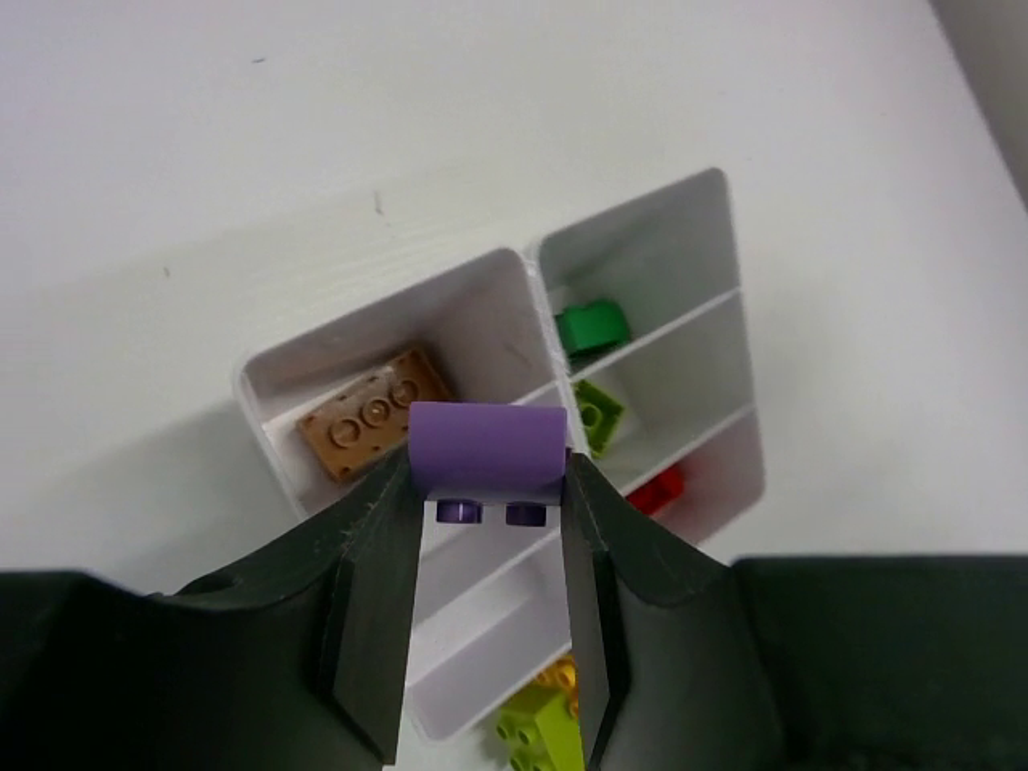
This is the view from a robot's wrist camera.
**Question:** Suppose you trimmed away the right half of the picture. Would most of the orange lego located at (350, 429) remain?
**Answer:** yes

**Question:** Of left or right, which half of the picture contains the orange lego located at (350, 429)?
**Answer:** left

